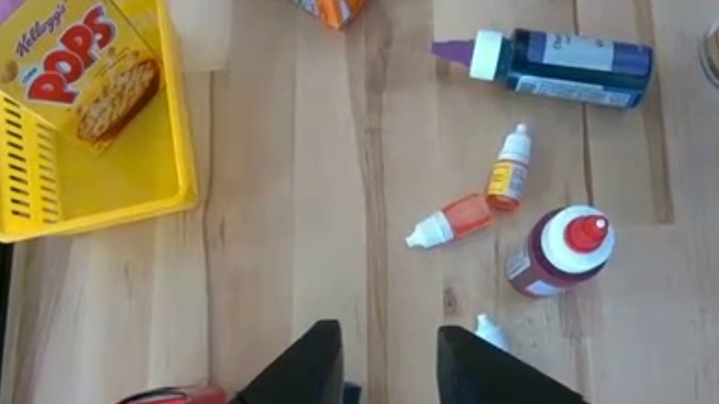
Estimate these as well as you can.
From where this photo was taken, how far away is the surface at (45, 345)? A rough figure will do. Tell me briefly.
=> Roughly 36 centimeters from the viewpoint.
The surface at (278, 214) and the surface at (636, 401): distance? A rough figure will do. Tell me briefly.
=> Around 23 centimeters.
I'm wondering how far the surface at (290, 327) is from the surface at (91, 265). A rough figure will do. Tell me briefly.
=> Around 13 centimeters, point to point.
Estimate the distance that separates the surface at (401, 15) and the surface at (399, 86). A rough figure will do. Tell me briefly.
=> Around 5 centimeters, point to point.
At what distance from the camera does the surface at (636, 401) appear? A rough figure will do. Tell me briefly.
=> Looks like 32 centimeters.
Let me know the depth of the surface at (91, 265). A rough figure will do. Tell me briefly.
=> 37 centimeters.
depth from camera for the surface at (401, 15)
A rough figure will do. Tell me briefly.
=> The camera is 39 centimeters from the surface at (401, 15).
